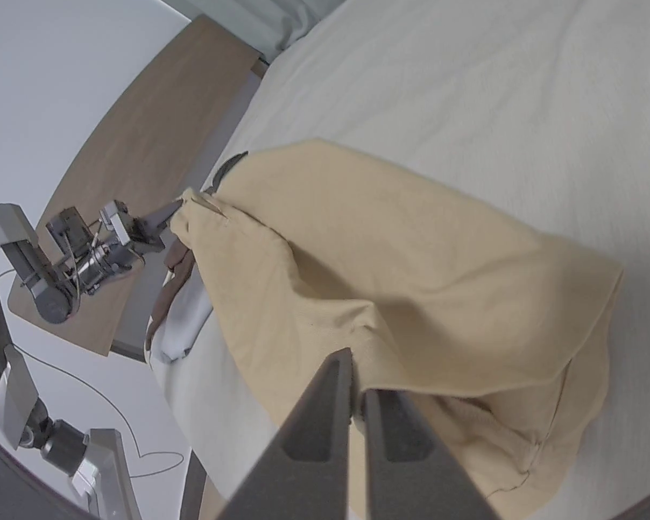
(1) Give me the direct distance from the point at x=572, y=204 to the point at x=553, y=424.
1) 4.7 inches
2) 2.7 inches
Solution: 1) 4.7 inches
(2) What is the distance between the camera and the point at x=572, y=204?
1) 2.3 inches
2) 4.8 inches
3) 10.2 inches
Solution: 2) 4.8 inches
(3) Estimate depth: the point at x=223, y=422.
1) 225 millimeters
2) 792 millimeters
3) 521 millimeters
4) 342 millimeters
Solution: 4) 342 millimeters
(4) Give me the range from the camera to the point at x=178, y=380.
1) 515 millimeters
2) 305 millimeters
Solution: 1) 515 millimeters
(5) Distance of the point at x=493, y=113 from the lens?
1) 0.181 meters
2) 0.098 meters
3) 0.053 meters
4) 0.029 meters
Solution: 1) 0.181 meters
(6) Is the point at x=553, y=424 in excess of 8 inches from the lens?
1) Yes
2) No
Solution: 2) No
